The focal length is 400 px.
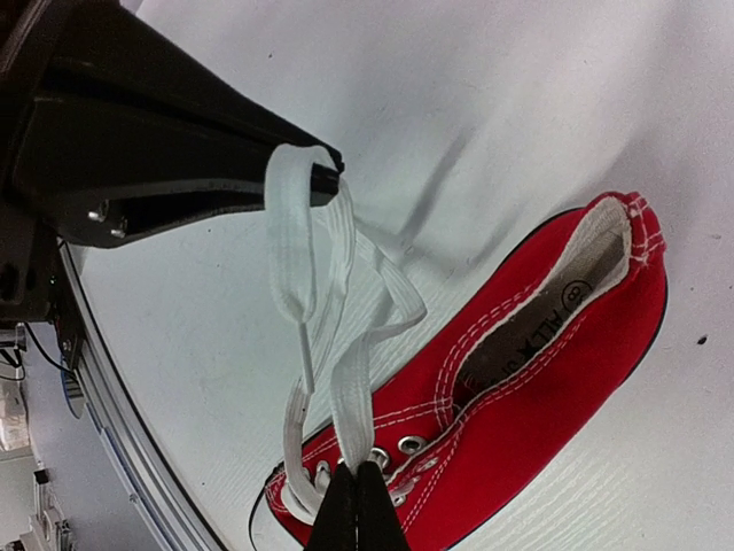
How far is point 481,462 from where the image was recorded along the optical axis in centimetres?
12.7

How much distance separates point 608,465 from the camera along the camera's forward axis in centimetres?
13.5

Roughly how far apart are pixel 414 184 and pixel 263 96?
133mm

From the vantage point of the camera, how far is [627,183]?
0.136m

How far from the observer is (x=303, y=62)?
22.7 cm

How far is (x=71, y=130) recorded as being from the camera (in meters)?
0.060

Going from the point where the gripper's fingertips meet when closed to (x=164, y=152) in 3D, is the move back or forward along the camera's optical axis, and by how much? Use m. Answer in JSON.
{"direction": "back", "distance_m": 0.020}

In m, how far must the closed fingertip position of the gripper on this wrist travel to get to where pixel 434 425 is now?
0.034

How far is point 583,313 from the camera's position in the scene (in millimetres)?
101

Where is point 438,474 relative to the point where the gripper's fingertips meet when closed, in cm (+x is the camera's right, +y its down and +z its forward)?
(2.7, 2.2, 3.8)

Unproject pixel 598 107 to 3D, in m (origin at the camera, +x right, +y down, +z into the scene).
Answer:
(0.105, -0.074, 0.141)

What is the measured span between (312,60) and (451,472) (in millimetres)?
236

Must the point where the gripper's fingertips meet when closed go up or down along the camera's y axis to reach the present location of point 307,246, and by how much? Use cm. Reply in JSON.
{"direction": "up", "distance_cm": 5.8}

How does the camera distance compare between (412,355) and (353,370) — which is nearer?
(353,370)

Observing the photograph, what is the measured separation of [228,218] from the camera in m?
0.256

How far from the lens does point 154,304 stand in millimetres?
307

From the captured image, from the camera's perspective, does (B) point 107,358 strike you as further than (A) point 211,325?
Yes

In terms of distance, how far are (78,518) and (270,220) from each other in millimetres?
728

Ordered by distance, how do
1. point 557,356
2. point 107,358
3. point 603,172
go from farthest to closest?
1. point 107,358
2. point 603,172
3. point 557,356

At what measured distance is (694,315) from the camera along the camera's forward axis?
12.0 centimetres

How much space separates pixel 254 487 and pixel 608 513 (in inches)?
8.67

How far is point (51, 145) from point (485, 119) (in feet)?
0.555

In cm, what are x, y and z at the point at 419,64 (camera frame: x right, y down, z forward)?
(3.2, -11.1, 18.6)

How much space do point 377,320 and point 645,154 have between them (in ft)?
0.484

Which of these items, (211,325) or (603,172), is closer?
(603,172)

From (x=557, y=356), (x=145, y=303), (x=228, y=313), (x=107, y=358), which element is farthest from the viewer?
(x=107, y=358)

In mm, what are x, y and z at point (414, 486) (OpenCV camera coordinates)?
(21, 78, 132)
